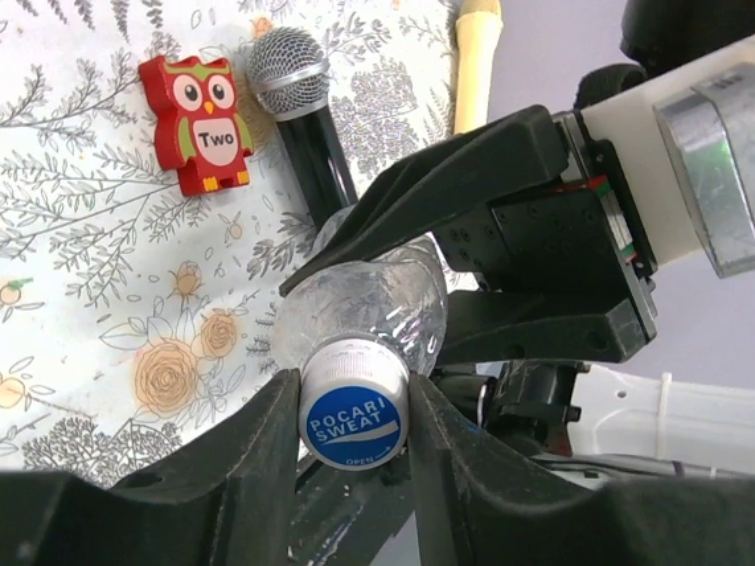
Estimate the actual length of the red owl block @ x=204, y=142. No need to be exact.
7 centimeters
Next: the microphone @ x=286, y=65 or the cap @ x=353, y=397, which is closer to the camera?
the cap
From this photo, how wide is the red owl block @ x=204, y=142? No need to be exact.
5 centimeters
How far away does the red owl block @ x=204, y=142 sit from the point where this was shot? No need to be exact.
28 centimeters
